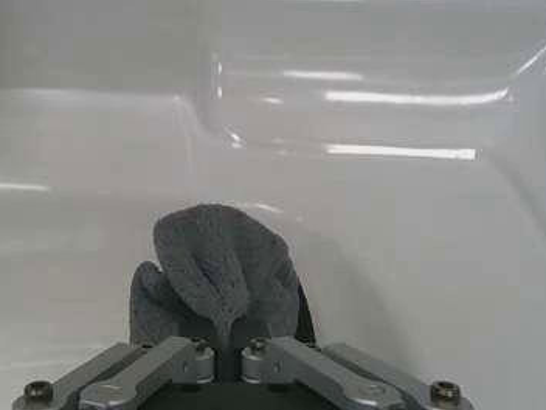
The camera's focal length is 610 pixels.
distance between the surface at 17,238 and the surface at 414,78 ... 24.2 centimetres
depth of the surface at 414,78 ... 36.5 centimetres
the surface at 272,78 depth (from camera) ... 35.9 centimetres
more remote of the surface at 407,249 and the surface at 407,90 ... The surface at 407,90
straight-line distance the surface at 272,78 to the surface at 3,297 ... 19.8 centimetres
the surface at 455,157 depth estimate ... 34.7 centimetres
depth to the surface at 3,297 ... 32.0 centimetres
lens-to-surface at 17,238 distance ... 30.9 centimetres
